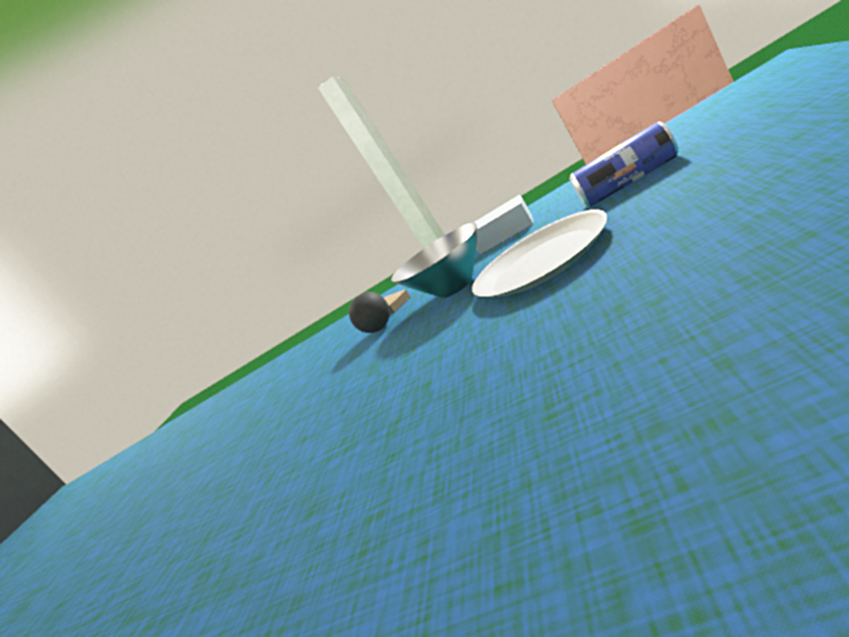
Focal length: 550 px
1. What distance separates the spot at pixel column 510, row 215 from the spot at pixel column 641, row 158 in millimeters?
218 mm.
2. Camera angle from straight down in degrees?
75 deg.
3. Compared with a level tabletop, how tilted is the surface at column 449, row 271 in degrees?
54 deg.
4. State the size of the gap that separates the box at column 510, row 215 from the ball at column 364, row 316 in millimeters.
172 mm.
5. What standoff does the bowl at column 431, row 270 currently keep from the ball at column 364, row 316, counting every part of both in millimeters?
43 mm.
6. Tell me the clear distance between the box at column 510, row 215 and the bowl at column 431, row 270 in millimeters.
45 mm.
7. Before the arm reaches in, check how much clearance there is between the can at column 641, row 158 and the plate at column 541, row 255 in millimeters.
41 mm.
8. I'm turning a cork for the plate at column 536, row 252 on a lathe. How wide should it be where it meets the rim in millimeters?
175 mm.
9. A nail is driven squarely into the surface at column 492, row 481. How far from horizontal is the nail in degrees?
90 deg.
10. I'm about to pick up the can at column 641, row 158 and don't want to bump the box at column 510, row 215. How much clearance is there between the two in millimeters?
97 mm.
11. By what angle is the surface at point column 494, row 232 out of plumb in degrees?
0 deg.
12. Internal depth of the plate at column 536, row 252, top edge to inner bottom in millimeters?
14 mm.
